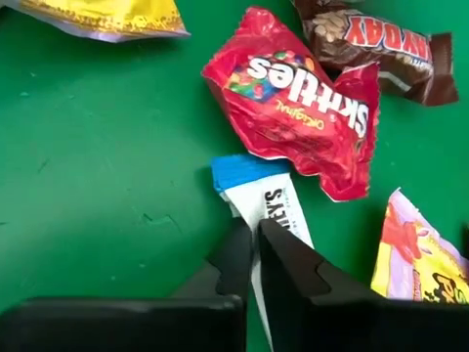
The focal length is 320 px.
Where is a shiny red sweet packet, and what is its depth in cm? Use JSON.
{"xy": [303, 117], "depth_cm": 11.0}
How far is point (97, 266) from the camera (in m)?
0.094
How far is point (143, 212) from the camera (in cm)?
10.3
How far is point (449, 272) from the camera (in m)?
0.143
